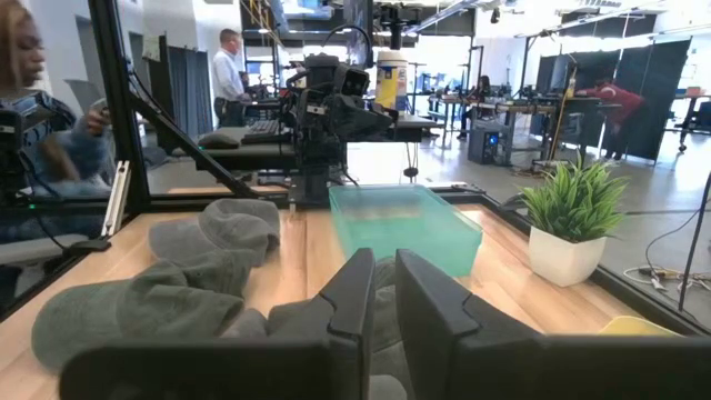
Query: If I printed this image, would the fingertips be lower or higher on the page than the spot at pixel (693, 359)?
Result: higher
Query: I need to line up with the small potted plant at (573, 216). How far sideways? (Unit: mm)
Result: right 263mm
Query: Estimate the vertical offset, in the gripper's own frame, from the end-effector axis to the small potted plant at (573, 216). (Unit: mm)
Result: down 117mm
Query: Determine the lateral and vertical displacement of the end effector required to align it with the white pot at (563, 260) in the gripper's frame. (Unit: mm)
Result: right 259mm, down 177mm
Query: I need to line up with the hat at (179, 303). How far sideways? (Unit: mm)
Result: left 176mm
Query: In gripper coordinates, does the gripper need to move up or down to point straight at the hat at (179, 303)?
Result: down
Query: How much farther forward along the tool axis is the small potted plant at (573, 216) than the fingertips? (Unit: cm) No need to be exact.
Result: 32cm
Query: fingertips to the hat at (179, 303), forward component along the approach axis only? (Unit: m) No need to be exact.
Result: 0.19m
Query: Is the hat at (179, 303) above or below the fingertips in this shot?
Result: below
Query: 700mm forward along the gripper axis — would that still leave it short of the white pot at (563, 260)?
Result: no
